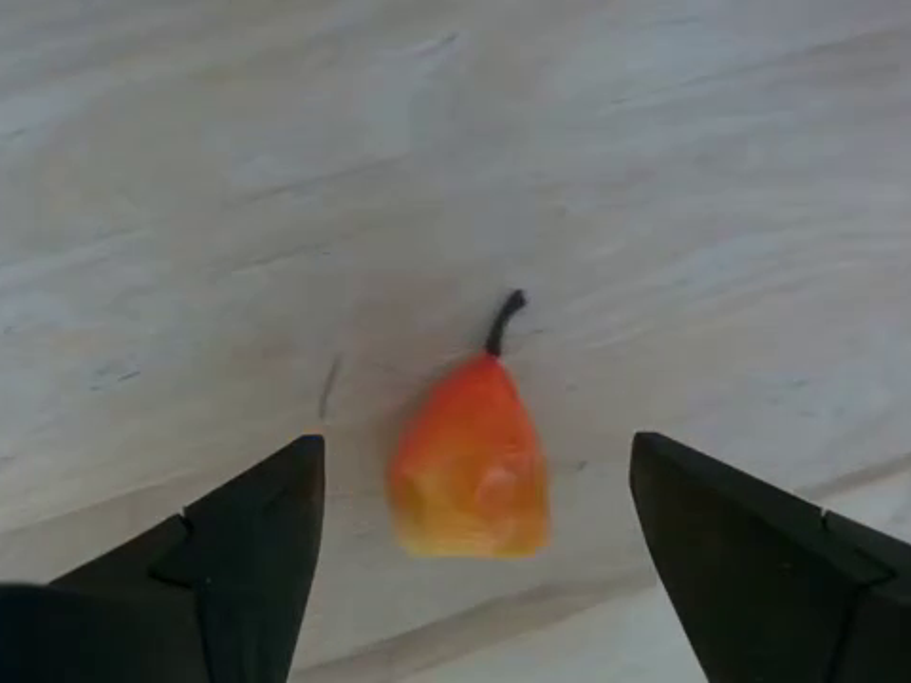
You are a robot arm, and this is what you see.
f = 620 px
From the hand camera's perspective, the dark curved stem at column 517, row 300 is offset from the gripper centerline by 2.2 cm up.
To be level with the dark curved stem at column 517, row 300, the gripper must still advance 2.5 cm.
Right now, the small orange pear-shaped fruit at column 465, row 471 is 0.5 cm from the gripper tips.
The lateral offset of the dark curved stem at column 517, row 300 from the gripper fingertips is 1.0 cm to the right.
